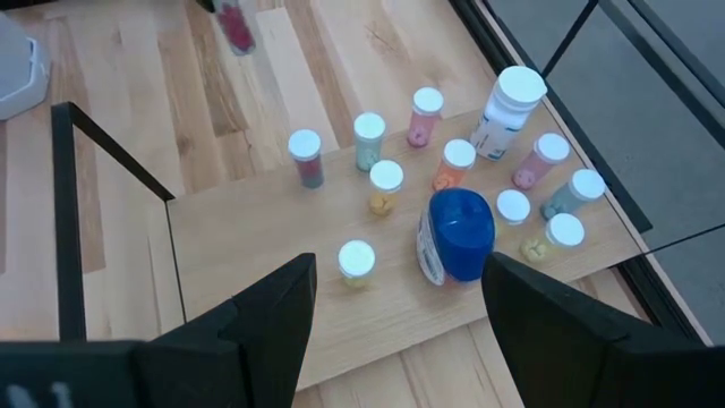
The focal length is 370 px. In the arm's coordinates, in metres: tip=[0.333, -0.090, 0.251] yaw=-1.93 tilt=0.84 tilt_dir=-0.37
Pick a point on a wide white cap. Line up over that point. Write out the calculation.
Wide white cap: pixel (356, 255)
Going straight down, the gripper lands at: (375, 350)
Gap right in the image ≈ -0.016 m
Gap up in the image ≈ 0.057 m
Image right, in the arm's axes = (cos(yaw), sin(yaw)) = (cos(-1.93), sin(-1.93)) = (-0.352, -0.936)
Image up, in the arm's axes = (-sin(yaw), cos(yaw)) = (0.936, -0.352)
Move = gap right * image right + gap up * image up = -0.016 * (-0.352, -0.936) + 0.057 * (0.936, -0.352) = (0.059, -0.005) m
New position = tip + move = (0.333, -0.090) + (0.059, -0.005) = (0.392, -0.095) m
Distance to move = sqrt(0.059^2 + (-0.005)^2) = 0.059 m
Lined up before moving (within 0.02 m)? 0.059 >= 0.02, so no
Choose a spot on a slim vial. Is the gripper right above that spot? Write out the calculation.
Slim vial: pixel (428, 96)
Going straight down, the gripper lands at: (375, 350)
Gap right in the image ≈ 0.045 m
Gap up in the image ≈ 0.202 m
Image right, in the arm's axes = (cos(yaw), sin(yaw)) = (cos(-1.93), sin(-1.93)) = (-0.352, -0.936)
Image up, in the arm's axes = (-sin(yaw), cos(yaw)) = (0.936, -0.352)
Move = gap right * image right + gap up * image up = 0.045 * (-0.352, -0.936) + 0.202 * (0.936, -0.352) = (0.173, -0.113) m
New position = tip + move = (0.333, -0.090) + (0.173, -0.113) = (0.506, -0.203) m
Distance to move = sqrt(0.173^2 + (-0.113)^2) = 0.207 m
Lined up (within 0.02 m)? 0.207 >= 0.02, so no
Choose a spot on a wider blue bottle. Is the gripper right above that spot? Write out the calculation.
Wider blue bottle: pixel (457, 231)
Going straight down, the gripper lands at: (375, 350)
Gap right in the image ≈ 0.051 m
Gap up in the image ≈ 0.064 m
Image right, in the arm's axes = (cos(yaw), sin(yaw)) = (cos(-1.93), sin(-1.93)) = (-0.352, -0.936)
Image up, in the arm's axes = (-sin(yaw), cos(yaw)) = (0.936, -0.352)
Move = gap right * image right + gap up * image up = 0.051 * (-0.352, -0.936) + 0.064 * (0.936, -0.352) = (0.042, -0.070) m
New position = tip + move = (0.333, -0.090) + (0.042, -0.070) = (0.375, -0.160) m
Distance to move = sqrt(0.042^2 + (-0.070)^2) = 0.082 m
Lined up (within 0.02 m)? 0.082 >= 0.02, so no
